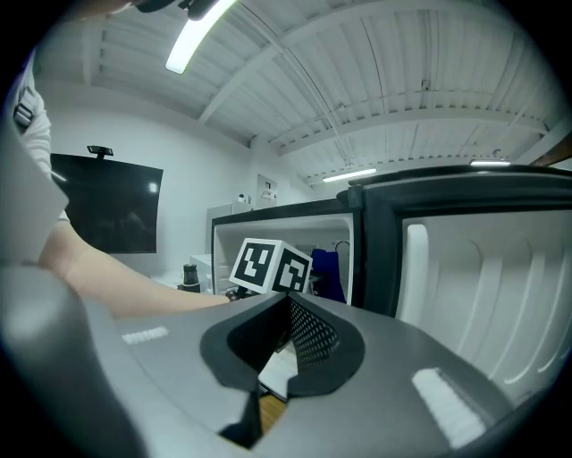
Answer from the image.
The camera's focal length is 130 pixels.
- Order the point at (271,182) and the point at (249,110) by distance to the camera: which is closest?
= point at (249,110)
- Can you tell if the point at (346,153) is more than 1.4 m away from the camera?
= yep
- how far is the point at (271,182) from the point at (346,153) in real life
Answer in metres. Leave out the unit.
= 1.66
- Farther one, the point at (189,143) or the point at (285,139)?
= point at (285,139)
